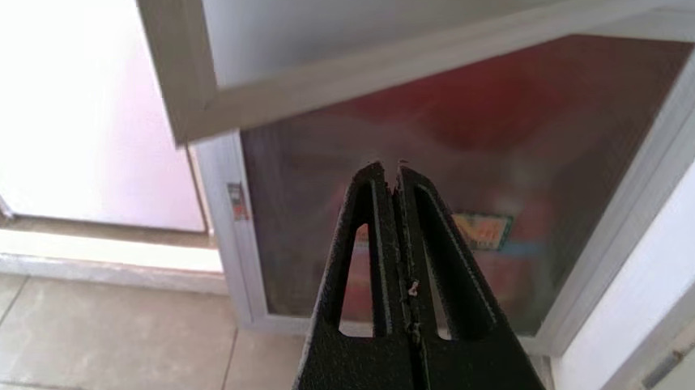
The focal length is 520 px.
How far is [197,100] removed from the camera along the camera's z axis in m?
0.312

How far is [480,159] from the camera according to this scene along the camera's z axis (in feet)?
2.412

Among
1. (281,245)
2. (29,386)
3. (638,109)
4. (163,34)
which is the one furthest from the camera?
(29,386)

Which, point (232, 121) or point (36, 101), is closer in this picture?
point (232, 121)

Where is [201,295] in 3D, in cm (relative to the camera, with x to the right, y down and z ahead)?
(-38.4, 26.3, 136.8)

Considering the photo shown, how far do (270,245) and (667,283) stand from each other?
24.53 inches

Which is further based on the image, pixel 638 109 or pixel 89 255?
pixel 89 255

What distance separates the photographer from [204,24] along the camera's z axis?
11.10 inches

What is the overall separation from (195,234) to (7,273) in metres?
0.567

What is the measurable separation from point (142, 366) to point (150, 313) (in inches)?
5.75

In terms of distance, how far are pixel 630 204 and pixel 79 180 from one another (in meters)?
1.099

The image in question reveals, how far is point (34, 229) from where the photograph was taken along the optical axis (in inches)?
50.23

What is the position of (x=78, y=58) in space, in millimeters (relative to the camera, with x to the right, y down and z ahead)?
(-489, -248, 940)

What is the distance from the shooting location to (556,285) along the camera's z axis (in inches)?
36.66

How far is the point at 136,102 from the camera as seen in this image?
1.001m

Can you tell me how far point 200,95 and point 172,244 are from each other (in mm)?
1026

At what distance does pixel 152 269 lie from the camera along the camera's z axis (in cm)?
133.5

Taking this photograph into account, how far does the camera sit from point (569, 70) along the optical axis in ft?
2.035

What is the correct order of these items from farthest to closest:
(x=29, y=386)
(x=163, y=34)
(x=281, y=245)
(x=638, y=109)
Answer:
1. (x=29, y=386)
2. (x=281, y=245)
3. (x=638, y=109)
4. (x=163, y=34)

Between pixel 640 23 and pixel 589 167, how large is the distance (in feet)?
0.715

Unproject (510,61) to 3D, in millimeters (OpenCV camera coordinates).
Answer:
(194, -159, 620)

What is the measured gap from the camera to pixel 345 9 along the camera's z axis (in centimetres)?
31.7
